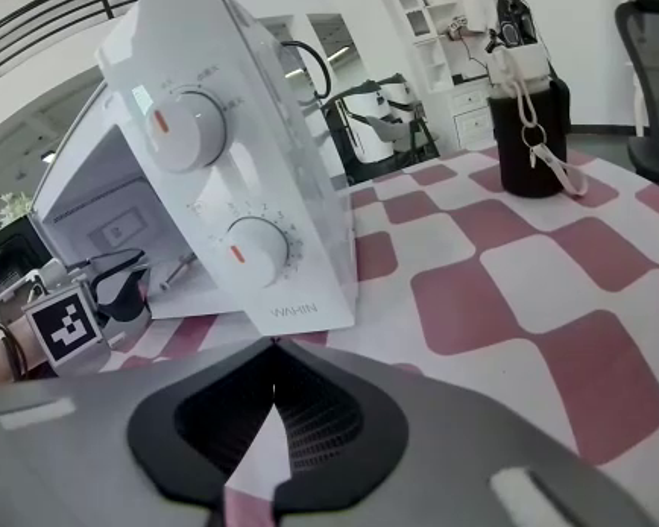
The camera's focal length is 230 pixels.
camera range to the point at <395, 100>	225 centimeters
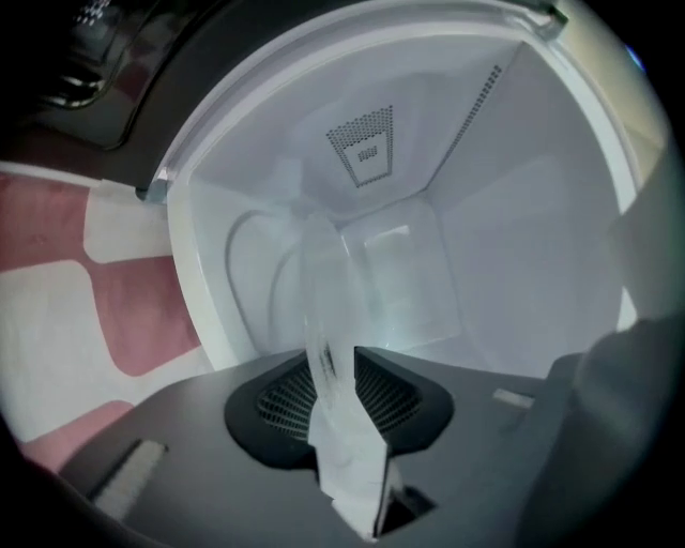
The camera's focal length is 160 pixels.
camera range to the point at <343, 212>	26 centimeters
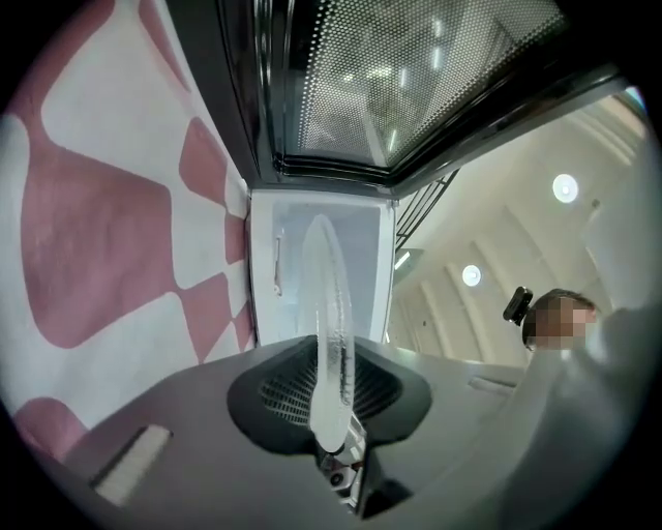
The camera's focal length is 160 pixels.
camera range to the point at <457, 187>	252 centimeters
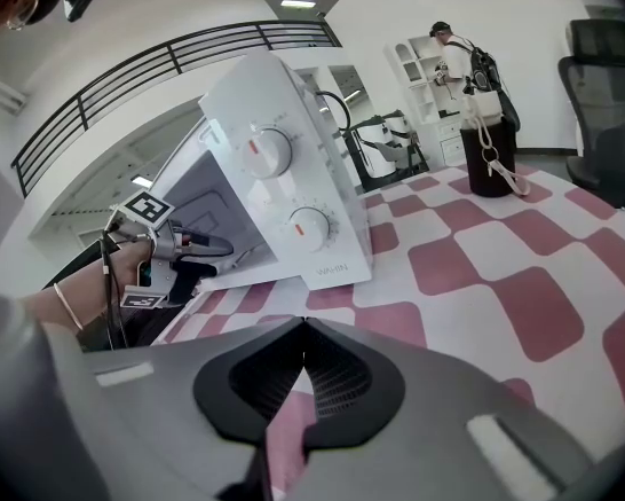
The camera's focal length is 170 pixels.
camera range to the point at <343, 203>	14 centimeters
